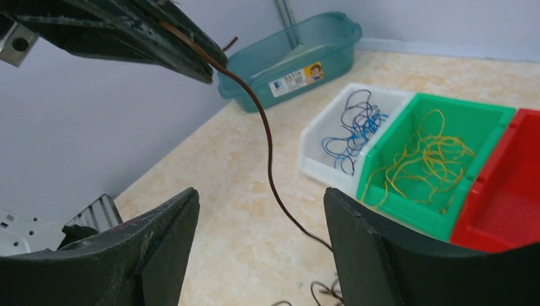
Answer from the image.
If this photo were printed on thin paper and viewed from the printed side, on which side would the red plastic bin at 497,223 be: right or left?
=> right
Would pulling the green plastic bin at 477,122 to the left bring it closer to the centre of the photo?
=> yes
